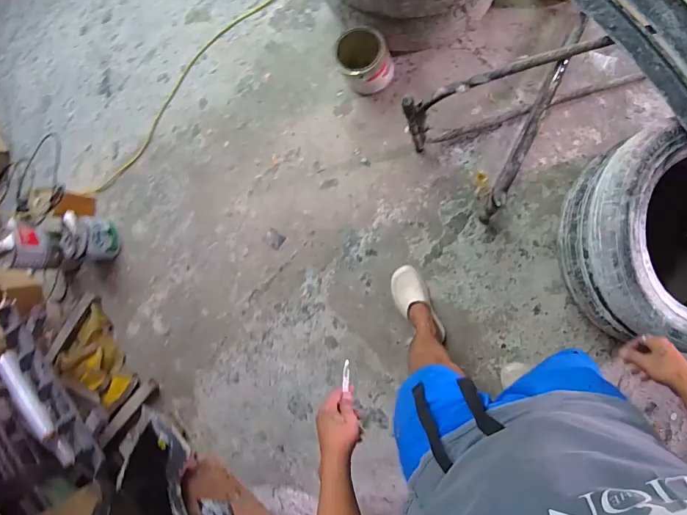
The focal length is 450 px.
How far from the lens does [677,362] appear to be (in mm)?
473

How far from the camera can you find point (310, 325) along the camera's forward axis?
1486 millimetres

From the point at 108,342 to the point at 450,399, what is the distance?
1551 mm

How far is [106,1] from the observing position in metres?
1.723

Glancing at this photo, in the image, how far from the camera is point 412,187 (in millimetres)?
1432

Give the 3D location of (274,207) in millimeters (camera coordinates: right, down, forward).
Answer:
(-237, -167, 1518)

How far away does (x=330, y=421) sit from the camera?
65.5 centimetres

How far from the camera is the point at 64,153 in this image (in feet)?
5.905

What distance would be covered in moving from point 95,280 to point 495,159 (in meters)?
1.704

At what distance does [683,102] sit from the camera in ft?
2.503

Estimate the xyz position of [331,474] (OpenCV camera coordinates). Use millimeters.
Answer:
(-29, 296, 569)

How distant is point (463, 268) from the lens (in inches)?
53.86

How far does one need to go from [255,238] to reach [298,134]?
0.382 metres

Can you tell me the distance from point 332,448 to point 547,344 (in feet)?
3.169

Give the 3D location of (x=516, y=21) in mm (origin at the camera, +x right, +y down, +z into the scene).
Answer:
(573, -832, 1332)

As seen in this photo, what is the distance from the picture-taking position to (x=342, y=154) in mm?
1449
